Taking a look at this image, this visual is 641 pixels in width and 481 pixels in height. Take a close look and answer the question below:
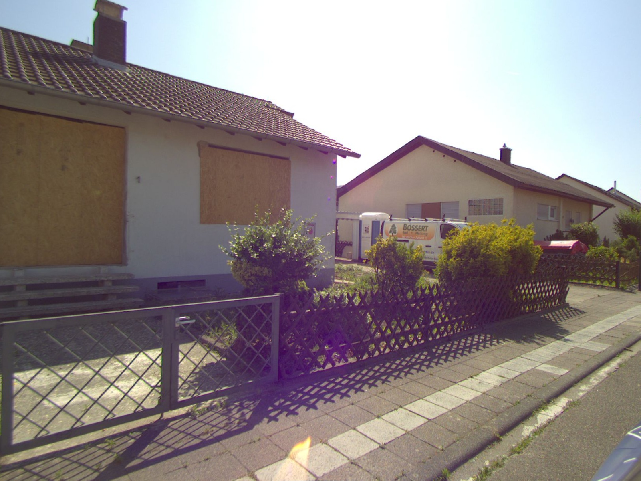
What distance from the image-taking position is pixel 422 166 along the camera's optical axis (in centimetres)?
2178

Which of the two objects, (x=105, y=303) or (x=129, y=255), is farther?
(x=129, y=255)

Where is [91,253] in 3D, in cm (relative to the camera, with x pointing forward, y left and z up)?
(722, 416, -23)

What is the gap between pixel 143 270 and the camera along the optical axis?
7544 mm

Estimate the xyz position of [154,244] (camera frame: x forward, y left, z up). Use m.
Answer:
(7.67, 3.19, -0.08)

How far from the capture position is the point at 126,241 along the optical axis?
7352mm

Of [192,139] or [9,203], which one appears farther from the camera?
[192,139]

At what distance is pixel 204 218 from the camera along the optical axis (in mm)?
8300

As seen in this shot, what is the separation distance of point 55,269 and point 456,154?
17.6 meters

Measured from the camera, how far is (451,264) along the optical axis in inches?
303

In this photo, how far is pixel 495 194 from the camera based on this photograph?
62.8 feet

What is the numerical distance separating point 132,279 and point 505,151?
25.3 meters

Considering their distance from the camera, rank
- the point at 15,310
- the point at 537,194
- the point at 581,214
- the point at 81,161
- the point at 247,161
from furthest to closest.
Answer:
1. the point at 581,214
2. the point at 537,194
3. the point at 247,161
4. the point at 81,161
5. the point at 15,310

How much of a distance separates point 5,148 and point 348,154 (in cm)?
678

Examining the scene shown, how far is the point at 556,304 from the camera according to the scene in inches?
339

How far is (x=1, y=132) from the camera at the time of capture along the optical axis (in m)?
6.37

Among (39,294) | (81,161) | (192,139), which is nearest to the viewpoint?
(39,294)

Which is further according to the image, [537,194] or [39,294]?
[537,194]

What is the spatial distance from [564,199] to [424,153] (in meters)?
7.97

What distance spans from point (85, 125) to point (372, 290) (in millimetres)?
6273

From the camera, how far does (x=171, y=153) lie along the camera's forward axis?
7.86 m

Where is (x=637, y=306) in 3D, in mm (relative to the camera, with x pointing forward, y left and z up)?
(8835, -7052, -1412)

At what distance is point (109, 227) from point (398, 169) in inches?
715
